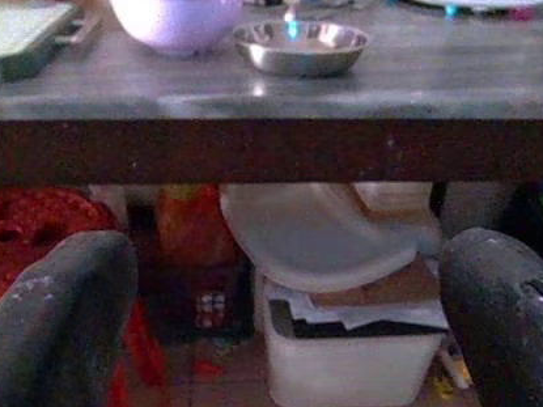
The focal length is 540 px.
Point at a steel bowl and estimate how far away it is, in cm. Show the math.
Pixel: (284, 56)
Edge pixels: (237, 49), (363, 49)
Apparent size = 363 − 237 = 126 px
Actual size ≈ 11.1 cm
Distance from the camera = focal length × actual size ÷ apparent size = 540 × 11.1 ÷ 126 = 47.6 cm
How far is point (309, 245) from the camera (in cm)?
92.5
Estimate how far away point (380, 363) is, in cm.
98.6
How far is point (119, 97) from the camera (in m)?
0.420
